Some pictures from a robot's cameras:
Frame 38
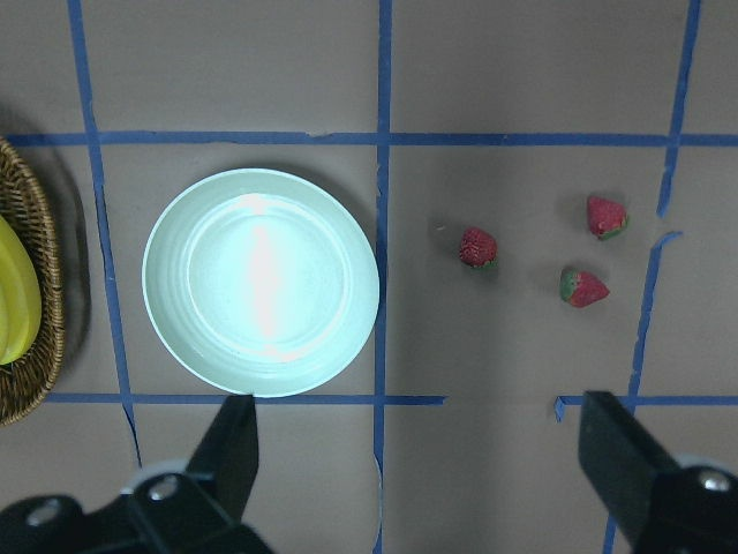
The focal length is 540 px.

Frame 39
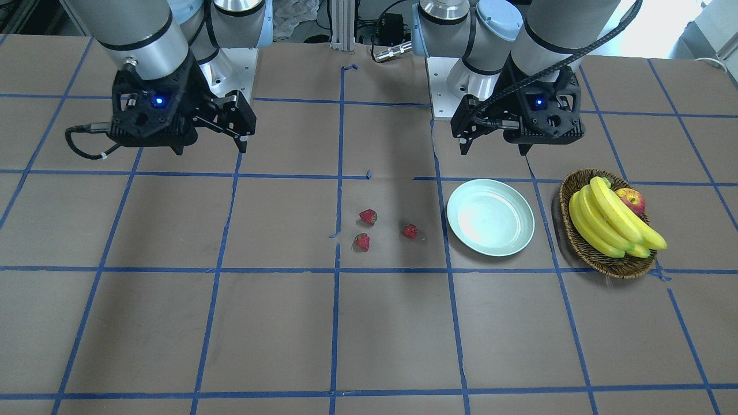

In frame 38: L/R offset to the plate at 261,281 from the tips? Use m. 0.119 metres to the left
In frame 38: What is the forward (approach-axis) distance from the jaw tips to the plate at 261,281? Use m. 0.304 metres
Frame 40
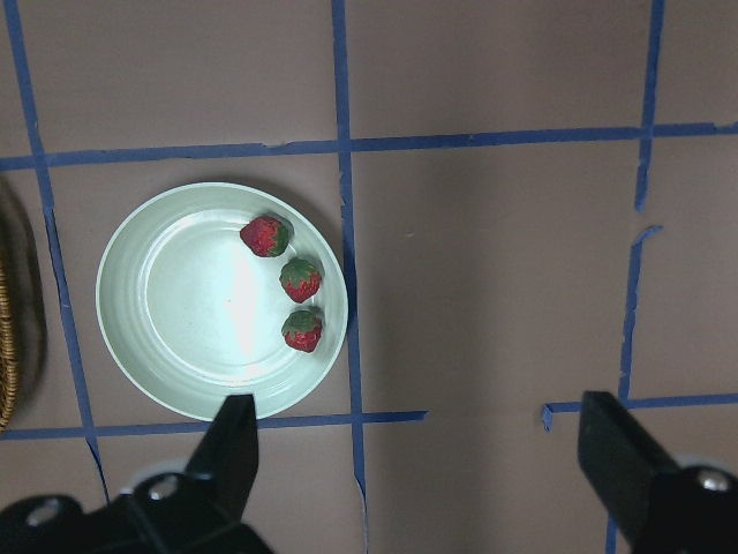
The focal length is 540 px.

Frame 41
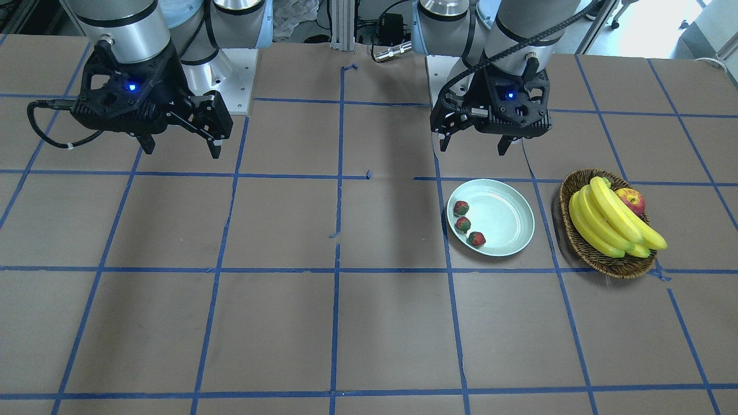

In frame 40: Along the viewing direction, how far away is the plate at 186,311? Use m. 0.446 metres
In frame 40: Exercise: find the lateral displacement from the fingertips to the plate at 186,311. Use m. 0.176 metres to the left
